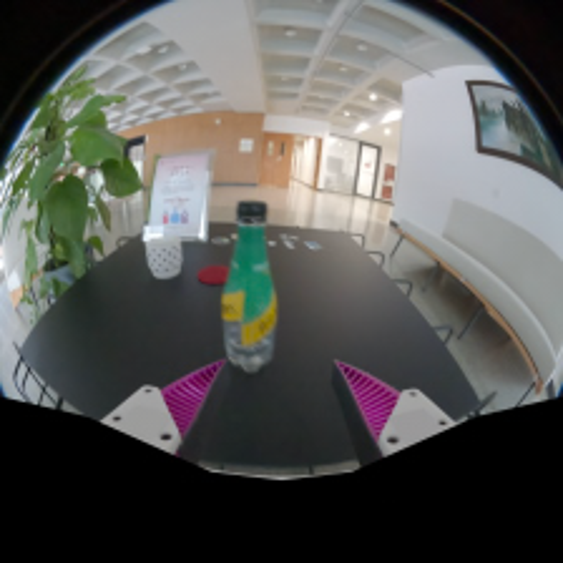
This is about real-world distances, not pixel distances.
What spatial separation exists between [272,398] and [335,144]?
737.9cm

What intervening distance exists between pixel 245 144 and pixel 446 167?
5.921 meters

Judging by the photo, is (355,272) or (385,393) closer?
(385,393)

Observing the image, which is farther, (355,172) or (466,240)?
(355,172)

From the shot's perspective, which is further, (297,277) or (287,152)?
(287,152)

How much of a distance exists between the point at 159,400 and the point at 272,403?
18.2 centimetres

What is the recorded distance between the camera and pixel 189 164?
64.3 centimetres

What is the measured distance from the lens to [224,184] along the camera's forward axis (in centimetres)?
641.0

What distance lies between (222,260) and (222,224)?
38.4 cm

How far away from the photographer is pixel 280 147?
6.191 meters

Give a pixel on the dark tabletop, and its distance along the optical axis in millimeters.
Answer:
(353, 315), 416 millimeters

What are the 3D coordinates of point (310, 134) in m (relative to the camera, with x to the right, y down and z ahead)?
(0.933, -4.776, 5.973)

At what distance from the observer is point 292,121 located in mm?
5770

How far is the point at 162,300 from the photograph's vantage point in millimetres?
390

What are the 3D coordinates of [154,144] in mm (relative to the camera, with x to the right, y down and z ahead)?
(-4305, -4615, 5370)

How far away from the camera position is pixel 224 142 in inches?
227.70

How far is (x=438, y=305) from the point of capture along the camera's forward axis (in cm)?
123.5

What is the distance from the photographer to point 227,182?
20.888 ft
